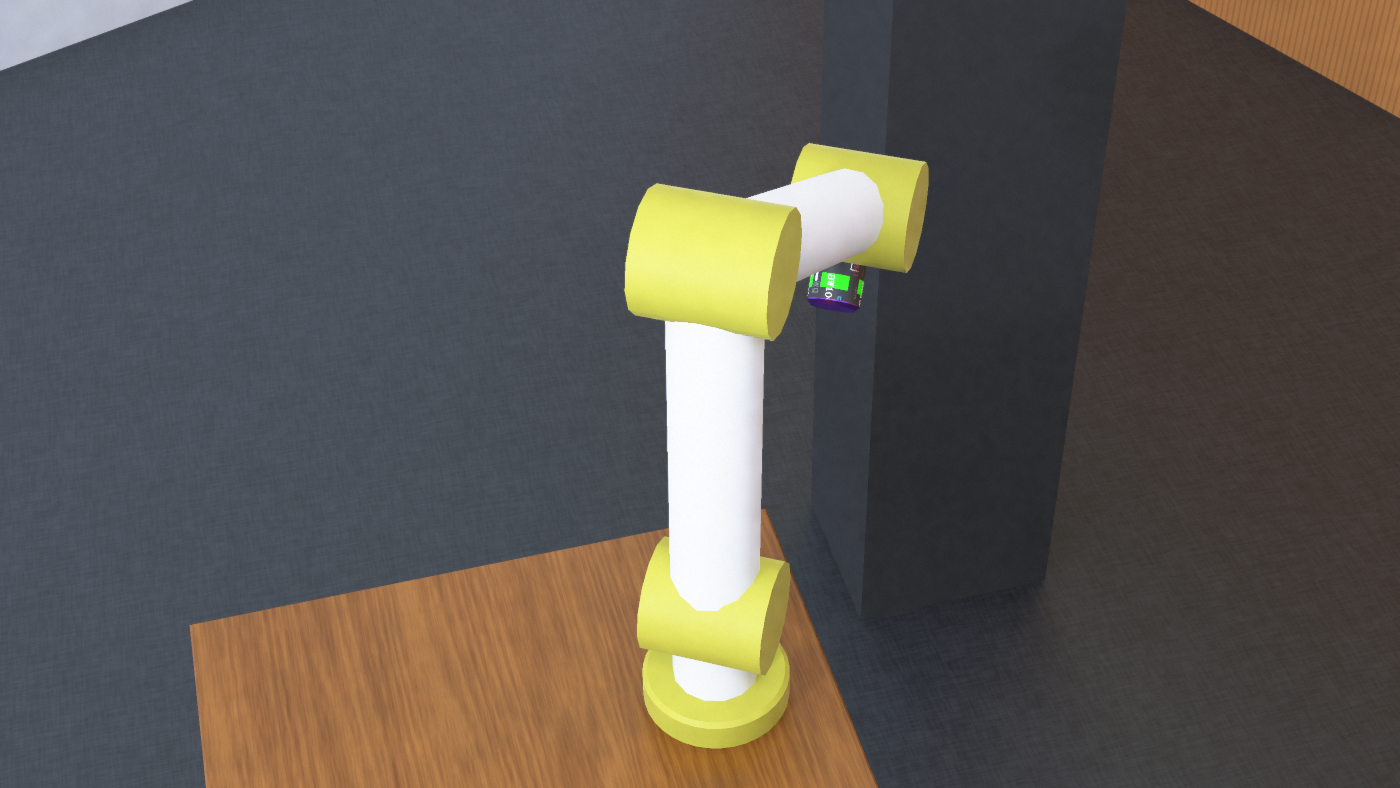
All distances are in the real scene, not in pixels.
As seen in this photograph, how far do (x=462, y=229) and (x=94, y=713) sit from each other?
1.237 meters

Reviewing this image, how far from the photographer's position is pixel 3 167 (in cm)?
402.5

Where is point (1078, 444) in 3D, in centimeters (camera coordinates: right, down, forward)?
(63.1, 8.4, 338.6)

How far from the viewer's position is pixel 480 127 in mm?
4096

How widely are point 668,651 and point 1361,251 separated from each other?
2.427 m

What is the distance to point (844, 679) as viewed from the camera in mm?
3024

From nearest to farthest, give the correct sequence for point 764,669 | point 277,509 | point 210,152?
point 764,669 < point 277,509 < point 210,152

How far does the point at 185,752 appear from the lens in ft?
9.667

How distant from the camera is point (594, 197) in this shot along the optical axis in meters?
3.915

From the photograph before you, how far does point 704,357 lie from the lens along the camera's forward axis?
1518mm

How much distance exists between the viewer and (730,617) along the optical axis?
1686mm

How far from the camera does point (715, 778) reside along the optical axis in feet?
5.735

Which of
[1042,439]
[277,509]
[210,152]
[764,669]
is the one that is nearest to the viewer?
[764,669]

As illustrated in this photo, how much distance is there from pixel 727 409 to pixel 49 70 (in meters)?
3.141

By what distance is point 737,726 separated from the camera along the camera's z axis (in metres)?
1.751

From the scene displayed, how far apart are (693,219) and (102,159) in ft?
9.355

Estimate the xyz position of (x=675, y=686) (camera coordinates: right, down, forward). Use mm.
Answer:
(-21, 256, 1779)

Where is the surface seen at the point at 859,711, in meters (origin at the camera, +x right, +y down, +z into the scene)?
(0.234, 0.466, 2.979)

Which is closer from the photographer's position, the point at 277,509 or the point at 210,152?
the point at 277,509

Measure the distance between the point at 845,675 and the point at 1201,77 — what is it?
1.771 meters

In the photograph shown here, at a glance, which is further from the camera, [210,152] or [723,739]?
[210,152]

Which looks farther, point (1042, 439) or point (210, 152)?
point (210, 152)

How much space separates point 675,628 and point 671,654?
0.037 meters
